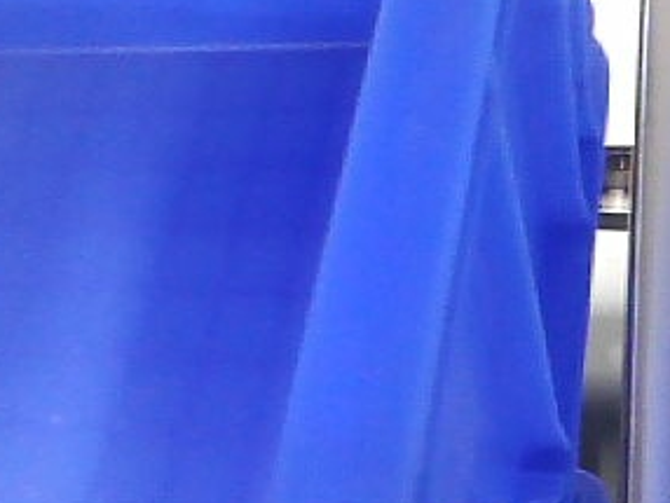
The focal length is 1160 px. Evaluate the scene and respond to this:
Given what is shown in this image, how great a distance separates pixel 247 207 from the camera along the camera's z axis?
33.1 cm

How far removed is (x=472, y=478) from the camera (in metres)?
0.20

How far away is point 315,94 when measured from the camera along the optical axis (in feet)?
1.11

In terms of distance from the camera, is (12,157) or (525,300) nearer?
(525,300)

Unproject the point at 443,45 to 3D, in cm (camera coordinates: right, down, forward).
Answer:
(1.2, -2.4, 13.3)

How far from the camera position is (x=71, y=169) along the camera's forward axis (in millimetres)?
351

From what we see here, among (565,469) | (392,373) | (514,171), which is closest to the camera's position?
(392,373)

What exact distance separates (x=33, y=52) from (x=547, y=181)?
0.570 ft

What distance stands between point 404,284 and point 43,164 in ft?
0.86

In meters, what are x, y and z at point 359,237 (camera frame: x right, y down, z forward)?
(0.002, -0.001, 0.114)

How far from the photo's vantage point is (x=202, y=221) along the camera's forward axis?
1.089 feet

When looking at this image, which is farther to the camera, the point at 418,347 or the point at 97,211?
the point at 97,211

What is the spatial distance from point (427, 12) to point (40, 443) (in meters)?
0.21

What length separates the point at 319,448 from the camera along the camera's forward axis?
0.10 metres

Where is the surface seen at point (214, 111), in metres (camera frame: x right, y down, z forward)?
(-0.036, -0.042, 0.343)

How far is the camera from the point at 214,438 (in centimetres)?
29.5

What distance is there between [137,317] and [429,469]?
0.681 ft

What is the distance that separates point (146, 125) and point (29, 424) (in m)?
0.10

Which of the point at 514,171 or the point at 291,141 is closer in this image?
the point at 514,171

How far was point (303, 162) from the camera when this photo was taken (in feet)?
1.09

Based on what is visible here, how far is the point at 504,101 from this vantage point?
182mm

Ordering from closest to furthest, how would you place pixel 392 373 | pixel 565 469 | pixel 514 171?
pixel 392 373 < pixel 514 171 < pixel 565 469

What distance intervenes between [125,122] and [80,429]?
0.10 meters
